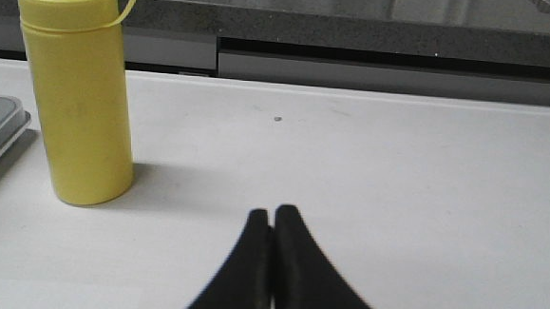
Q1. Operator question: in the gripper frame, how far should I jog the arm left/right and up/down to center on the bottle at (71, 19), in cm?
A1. left 13.1 centimeters and up 2.3 centimeters

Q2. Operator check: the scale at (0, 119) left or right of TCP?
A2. left

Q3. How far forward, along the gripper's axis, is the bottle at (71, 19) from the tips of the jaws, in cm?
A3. 20.0 centimeters

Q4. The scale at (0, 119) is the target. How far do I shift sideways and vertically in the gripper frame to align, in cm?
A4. left 23.5 centimeters and down 7.2 centimeters

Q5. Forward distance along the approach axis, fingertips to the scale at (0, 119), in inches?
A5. 10.8 inches

